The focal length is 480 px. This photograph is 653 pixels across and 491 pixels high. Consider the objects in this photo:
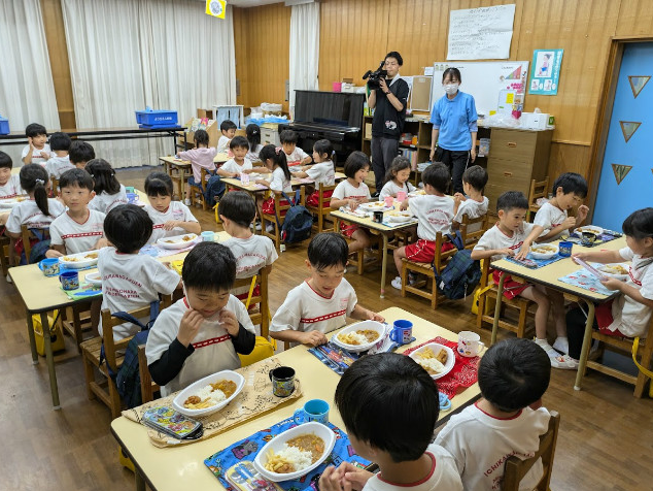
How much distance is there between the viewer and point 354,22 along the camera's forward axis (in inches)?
336

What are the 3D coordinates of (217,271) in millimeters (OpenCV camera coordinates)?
(-392, 95, 1736)

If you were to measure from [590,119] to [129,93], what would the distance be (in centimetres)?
821

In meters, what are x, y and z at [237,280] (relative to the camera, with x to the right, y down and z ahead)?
(-0.48, 0.19, 2.60)

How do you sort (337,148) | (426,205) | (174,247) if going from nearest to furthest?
(174,247) < (426,205) < (337,148)

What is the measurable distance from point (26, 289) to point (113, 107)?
7.91 m

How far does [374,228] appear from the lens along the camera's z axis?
410 cm

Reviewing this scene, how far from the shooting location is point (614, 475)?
91.3 inches

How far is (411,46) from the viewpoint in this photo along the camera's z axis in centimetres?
769

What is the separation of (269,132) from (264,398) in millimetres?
8440

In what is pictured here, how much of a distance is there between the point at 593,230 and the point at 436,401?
10.7 feet

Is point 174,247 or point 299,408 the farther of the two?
point 174,247

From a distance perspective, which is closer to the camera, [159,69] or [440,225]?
[440,225]

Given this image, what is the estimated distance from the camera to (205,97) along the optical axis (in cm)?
1065

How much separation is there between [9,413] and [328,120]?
23.5 feet

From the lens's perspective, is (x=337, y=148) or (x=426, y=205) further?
(x=337, y=148)

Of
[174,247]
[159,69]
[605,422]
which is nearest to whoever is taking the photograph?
[605,422]

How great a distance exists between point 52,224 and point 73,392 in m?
1.13

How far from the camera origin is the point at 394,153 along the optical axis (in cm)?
673

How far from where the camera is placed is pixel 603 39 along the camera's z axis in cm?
558

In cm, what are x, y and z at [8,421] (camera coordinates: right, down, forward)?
(-173, 95, 262)

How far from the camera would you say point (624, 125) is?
576 centimetres

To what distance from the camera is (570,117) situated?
6.03 metres
